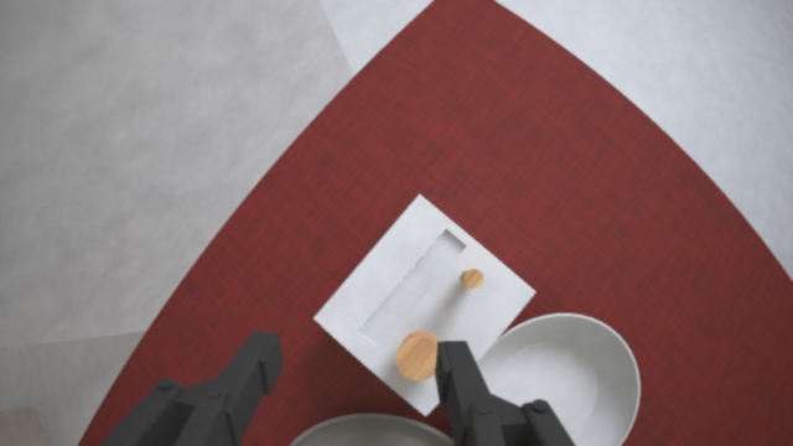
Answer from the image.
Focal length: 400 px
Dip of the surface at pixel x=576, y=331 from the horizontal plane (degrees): 46
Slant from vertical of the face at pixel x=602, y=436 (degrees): 39
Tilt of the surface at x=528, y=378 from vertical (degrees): 90
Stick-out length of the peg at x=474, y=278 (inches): 2
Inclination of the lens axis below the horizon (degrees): 80
